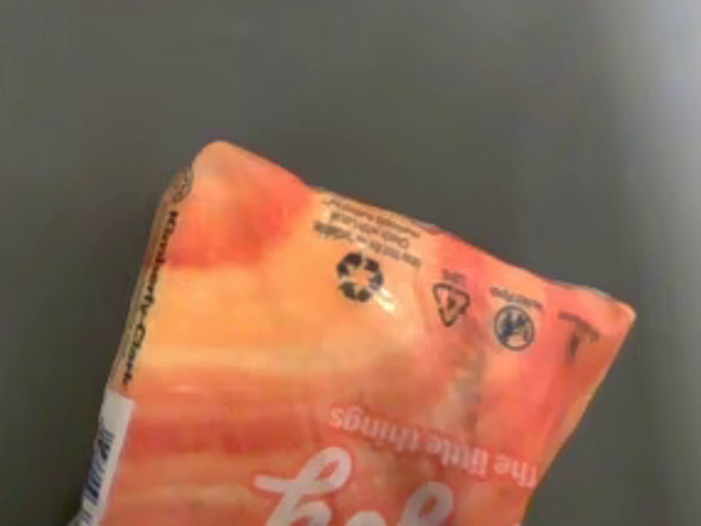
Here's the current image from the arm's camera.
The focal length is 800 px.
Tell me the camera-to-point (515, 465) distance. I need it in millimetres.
82
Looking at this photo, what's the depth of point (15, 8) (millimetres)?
87
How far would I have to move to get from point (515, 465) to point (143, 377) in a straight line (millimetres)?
38
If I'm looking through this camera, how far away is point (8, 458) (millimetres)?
86
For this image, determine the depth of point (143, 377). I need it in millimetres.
76
